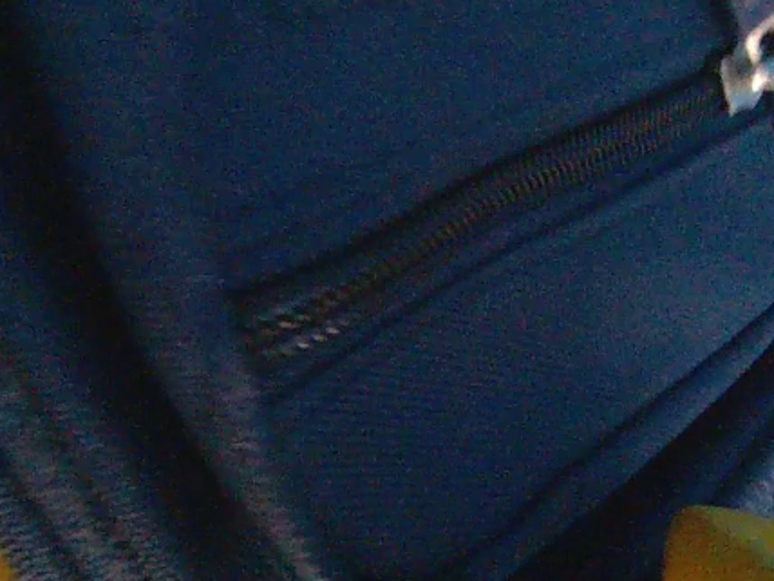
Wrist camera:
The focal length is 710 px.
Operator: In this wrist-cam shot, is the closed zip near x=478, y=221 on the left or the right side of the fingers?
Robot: right
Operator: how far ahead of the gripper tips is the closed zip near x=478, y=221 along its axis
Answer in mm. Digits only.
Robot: 26
